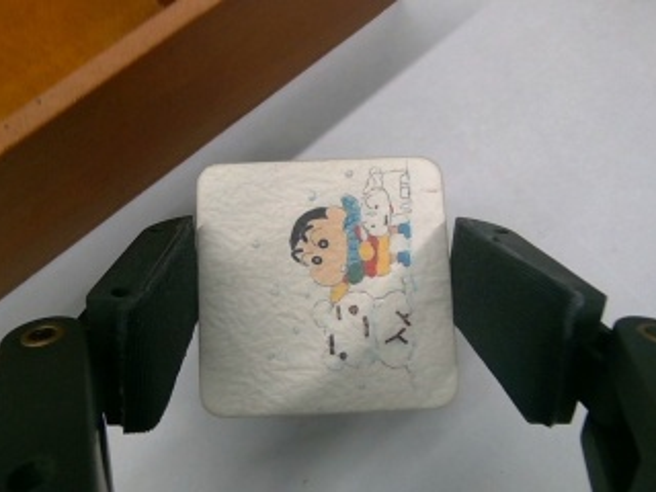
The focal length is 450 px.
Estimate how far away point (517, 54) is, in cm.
15.5
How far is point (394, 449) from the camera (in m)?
0.123
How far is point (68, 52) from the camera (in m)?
0.153
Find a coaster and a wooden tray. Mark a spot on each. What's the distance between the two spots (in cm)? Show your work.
Coaster: at (326, 339), depth: about 8.9 cm
Wooden tray: at (39, 103), depth: about 9.4 cm
Difference in the image plane: about 7.8 cm
Depth difference = 9.4 - 8.9 = 0.5 cm
Total distance = sqrt(difference in the image plane^2 + depth difference^2) = sqrt(7.8^2 + 0.5^2) = 7.8 cm
